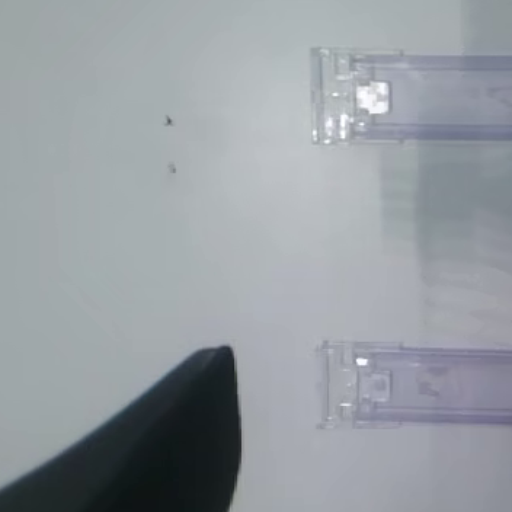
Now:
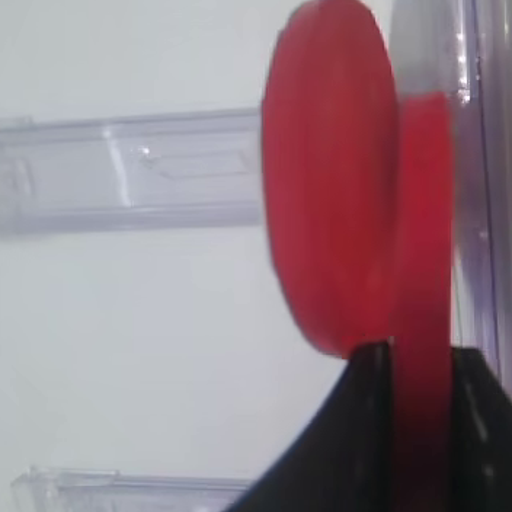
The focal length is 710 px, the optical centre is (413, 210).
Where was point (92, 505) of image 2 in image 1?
[374, 372]
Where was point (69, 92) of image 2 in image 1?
[440, 34]
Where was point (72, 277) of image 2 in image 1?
[404, 178]
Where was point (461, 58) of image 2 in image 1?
out of view
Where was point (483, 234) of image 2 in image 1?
out of view
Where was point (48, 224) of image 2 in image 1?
[396, 135]
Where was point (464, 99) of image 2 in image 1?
out of view
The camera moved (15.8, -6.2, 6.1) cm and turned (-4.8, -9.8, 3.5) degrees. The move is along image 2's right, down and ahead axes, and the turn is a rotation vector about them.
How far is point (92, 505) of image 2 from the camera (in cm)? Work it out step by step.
Match in image 1: (374, 372)
Lens distortion: small
With the camera's turn undone = (374, 372) rotated by (4.8, 9.8, -3.5) degrees = (504, 310)
Shift in x = 504 − 92 = 412 px
Pixels from centre = 504 − 413 = 91 px
Depth = (focal length × move right − pixels from centre × move ahead) ÷ shift = (710 × 15.8 − 91 × 6.1) ÷ 412 = (11218 − 555.1) ÷ 412 = 10662.9 ÷ 412 = 25.9 cm
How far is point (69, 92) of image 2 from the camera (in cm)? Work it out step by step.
Match in image 1: (440, 34)
Lens distortion: small
With the camera's turn undone = (440, 34) rotated by (4.8, 9.8, -3.5) degrees = (553, -40)
Shift in x = 553 − 69 = 484 px
Pixels from centre = 553 − 413 = 140 px
Depth = (focal length × move right − pixels from centre × move ahead) ÷ shift = (710 × 15.8 − 140 × 6.1) ÷ 484 = (11218 − 854) ÷ 484 = 10364 ÷ 484 = 21.4 cm
